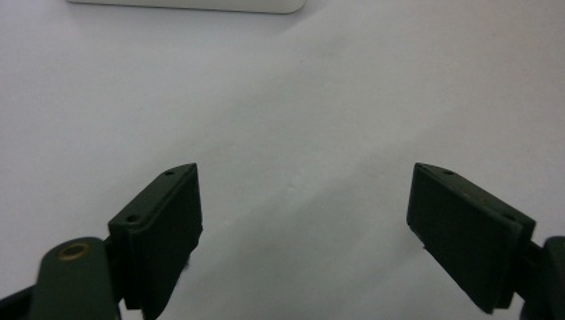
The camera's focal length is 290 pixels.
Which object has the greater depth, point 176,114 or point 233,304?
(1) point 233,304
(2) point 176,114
(2) point 176,114

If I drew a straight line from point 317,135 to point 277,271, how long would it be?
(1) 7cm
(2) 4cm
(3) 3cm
(1) 7cm

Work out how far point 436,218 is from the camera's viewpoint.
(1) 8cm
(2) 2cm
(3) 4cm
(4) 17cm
(1) 8cm

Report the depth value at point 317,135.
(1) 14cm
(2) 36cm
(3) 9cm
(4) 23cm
(1) 14cm

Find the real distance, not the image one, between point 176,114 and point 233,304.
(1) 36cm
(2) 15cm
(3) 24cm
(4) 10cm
(4) 10cm

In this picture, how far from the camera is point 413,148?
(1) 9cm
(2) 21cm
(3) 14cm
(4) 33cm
(3) 14cm

